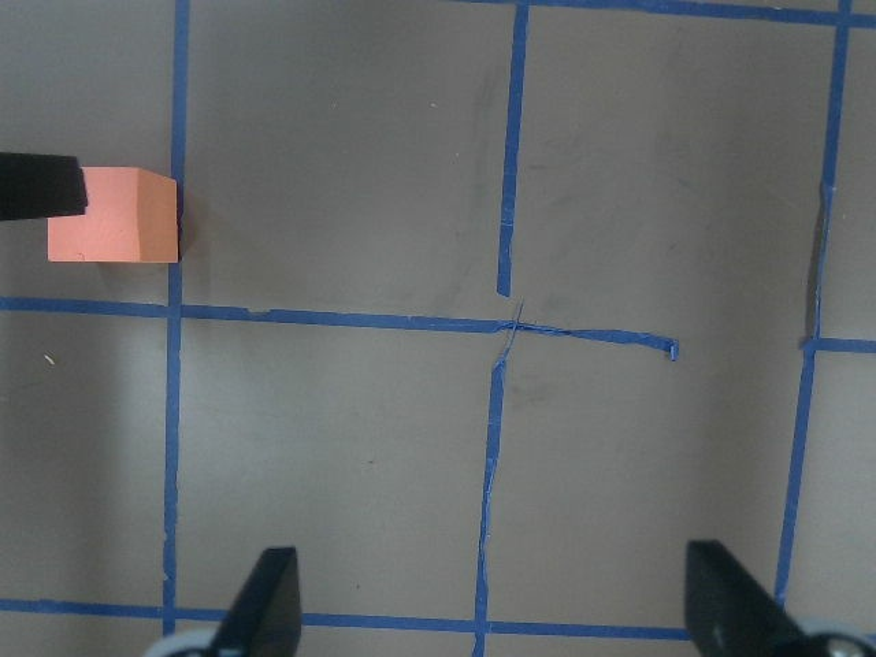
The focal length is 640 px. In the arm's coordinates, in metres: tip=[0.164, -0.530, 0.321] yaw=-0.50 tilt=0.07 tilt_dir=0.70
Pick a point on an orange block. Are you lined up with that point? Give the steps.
Orange block: pixel (126, 225)
Spot straight below the gripper: (449, 391)
Offset right in the image ~ -0.209 m
Offset up in the image ~ 0.123 m
Image right, in the arm's axes = (cos(yaw), sin(yaw)) = (cos(-0.50), sin(-0.50)) = (0.878, -0.479)
Image up, in the arm's axes = (-sin(yaw), cos(yaw)) = (0.479, 0.878)
Move = offset right * image right + offset up * image up = -0.209 * (0.878, -0.479) + 0.123 * (0.479, 0.878) = (-0.125, 0.208) m
New position = tip + move = (0.164, -0.530) + (-0.125, 0.208) = (0.039, -0.322) m
Length of the move = sqrt((-0.125)**2 + 0.208**2) = 0.243 m
Lined up (within 0.02 m)? 0.243 >= 0.02, so no
